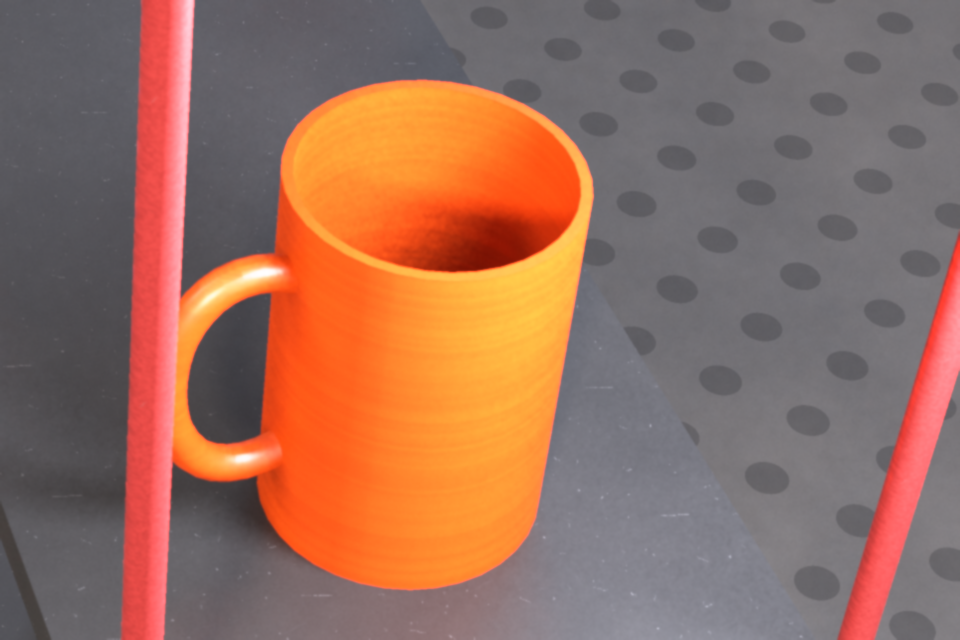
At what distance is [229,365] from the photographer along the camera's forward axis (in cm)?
79.7

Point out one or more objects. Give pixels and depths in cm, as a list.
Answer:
- mug [399, 354]: 68.2 cm

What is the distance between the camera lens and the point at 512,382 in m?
0.698

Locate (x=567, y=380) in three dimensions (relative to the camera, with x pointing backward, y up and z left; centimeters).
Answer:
(-80.8, -1.8, -2.6)

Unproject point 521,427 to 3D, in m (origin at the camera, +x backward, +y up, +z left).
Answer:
(-0.715, -0.028, -0.011)

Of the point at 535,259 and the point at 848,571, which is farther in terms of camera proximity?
the point at 848,571

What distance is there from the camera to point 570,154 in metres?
0.706

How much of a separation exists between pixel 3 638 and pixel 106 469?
0.328 meters

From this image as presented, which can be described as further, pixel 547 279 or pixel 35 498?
pixel 35 498

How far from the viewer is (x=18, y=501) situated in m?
0.748

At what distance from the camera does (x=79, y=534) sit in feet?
2.433

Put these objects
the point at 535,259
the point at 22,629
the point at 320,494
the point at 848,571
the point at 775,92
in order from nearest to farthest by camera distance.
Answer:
1. the point at 535,259
2. the point at 320,494
3. the point at 22,629
4. the point at 848,571
5. the point at 775,92

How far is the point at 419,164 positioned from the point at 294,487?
0.093 meters

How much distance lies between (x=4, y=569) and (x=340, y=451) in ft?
1.370

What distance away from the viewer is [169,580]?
0.733 m

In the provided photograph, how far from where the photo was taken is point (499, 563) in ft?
2.462

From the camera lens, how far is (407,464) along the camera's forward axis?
0.707 m

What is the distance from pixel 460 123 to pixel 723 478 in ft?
1.636
